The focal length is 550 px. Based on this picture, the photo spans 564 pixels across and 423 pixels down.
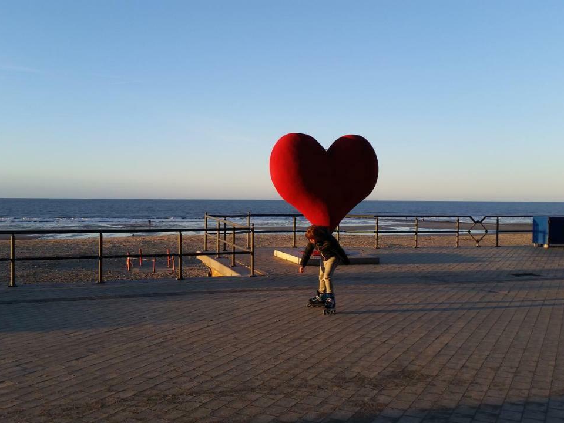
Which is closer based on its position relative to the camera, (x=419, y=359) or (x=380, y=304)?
(x=419, y=359)

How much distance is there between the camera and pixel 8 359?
17.1 feet

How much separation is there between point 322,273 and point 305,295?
1321mm

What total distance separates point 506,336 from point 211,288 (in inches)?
194

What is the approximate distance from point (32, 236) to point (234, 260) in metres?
28.9

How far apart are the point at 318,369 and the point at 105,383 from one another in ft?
6.24

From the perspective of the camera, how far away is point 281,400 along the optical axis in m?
4.28

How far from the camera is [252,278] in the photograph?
35.6 ft

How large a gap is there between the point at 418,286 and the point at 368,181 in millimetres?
2483

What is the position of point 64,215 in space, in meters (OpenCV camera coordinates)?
(-30.37, 0.62, 75.68)

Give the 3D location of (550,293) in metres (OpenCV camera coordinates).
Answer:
(4.58, 1.40, 9.72)

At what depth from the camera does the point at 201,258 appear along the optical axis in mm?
15871

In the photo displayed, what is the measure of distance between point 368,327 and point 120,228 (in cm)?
4541

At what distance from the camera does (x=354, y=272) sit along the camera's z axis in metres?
12.0

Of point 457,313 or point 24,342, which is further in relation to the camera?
point 457,313

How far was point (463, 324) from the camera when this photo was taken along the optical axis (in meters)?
7.15

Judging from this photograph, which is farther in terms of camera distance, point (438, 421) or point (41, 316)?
point (41, 316)

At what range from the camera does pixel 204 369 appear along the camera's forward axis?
5.06 metres

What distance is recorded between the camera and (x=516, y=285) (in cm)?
1057

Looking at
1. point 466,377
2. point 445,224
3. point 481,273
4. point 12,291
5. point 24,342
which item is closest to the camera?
point 466,377

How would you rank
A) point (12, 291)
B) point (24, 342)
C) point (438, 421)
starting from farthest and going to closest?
point (12, 291), point (24, 342), point (438, 421)

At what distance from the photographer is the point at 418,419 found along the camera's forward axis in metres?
3.98

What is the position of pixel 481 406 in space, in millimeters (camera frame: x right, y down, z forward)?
(1502, 1471, 4258)
